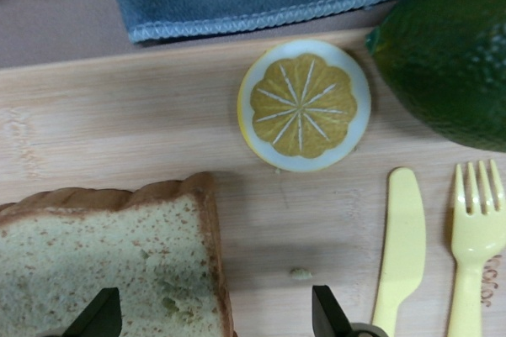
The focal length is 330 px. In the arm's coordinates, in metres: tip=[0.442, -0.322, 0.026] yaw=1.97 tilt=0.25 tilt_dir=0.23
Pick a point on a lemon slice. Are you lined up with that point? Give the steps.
Lemon slice: at (304, 104)
Going straight down, the gripper lands at: (217, 288)
Error right in the image ~ 0.041 m
Error up in the image ~ 0.091 m
Image right, in the arm's axes = (cos(yaw), sin(yaw)) = (cos(1.97), sin(1.97)) = (-0.389, 0.921)
Image up, in the arm's axes = (-sin(yaw), cos(yaw)) = (-0.921, -0.389)
Move = error right * image right + error up * image up = 0.041 * (-0.389, 0.921) + 0.091 * (-0.921, -0.389) = (-0.100, 0.002) m
Goal = tip + move = (0.442, -0.322) + (-0.100, 0.002) = (0.342, -0.320) m
Length of the move = sqrt((-0.100)**2 + 0.002**2) = 0.100 m
Lined up (within 0.02 m)? 0.100 >= 0.02, so no
